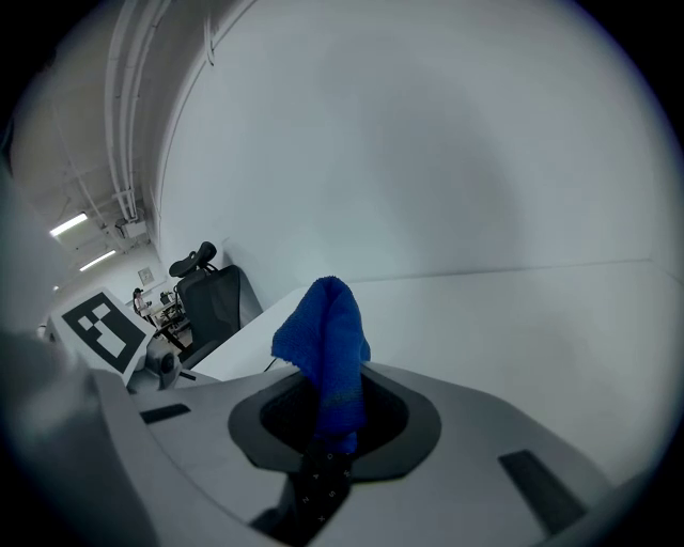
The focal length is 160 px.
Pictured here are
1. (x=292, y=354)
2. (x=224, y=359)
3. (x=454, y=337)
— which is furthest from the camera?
(x=224, y=359)

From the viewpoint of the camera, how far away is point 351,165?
1.058 ft

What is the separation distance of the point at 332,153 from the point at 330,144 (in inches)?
0.86

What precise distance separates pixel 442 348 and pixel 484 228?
0.256 metres

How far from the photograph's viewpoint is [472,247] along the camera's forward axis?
0.916ft

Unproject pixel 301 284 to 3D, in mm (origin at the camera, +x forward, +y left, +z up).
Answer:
(554, 135, -26)

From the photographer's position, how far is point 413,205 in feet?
1.006

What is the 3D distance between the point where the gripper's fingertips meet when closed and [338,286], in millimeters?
47

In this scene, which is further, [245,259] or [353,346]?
[245,259]

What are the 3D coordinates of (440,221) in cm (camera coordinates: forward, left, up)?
(29.3, -20.7, 11.5)

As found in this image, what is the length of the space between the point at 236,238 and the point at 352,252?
0.536 metres

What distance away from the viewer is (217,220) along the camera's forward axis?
65.4 centimetres

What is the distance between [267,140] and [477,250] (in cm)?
62.1

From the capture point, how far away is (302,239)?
18.59 inches

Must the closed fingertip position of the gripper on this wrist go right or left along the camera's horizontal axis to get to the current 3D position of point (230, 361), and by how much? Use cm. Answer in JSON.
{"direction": "left", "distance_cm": 23.0}

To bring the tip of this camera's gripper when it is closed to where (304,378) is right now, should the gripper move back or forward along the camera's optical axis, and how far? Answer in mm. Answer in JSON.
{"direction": "back", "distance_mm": 35}

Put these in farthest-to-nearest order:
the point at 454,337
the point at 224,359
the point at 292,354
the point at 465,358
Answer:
the point at 224,359
the point at 454,337
the point at 465,358
the point at 292,354

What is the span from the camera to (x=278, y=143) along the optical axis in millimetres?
365

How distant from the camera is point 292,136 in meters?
0.340

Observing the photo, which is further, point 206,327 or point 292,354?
point 206,327

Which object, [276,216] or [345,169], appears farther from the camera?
[276,216]

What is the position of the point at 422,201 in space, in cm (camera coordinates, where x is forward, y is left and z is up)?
(29.3, -16.9, 15.6)

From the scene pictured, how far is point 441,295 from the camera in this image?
0.903 feet

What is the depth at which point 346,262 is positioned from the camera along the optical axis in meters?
0.442

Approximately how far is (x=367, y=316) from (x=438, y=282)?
173 mm

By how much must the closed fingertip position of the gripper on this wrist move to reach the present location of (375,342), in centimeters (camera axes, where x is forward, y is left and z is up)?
(12.9, -6.1, -4.7)
